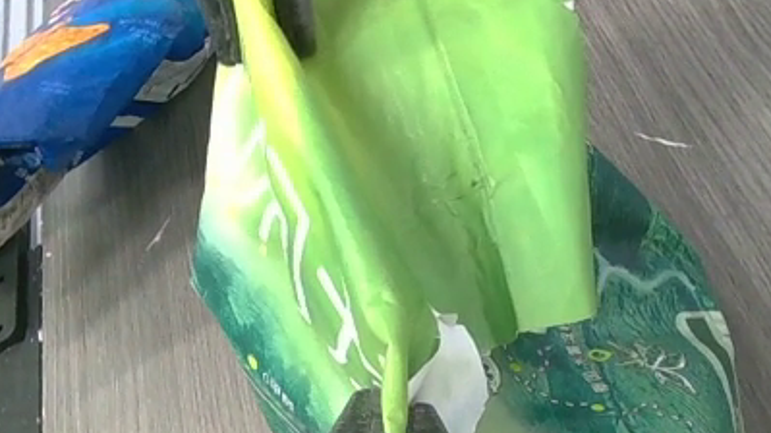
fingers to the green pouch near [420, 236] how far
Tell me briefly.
Looks like 4.3 cm.
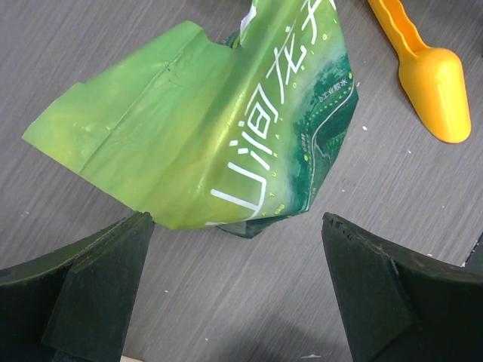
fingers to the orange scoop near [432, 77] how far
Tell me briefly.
Looks like 30.8 cm.
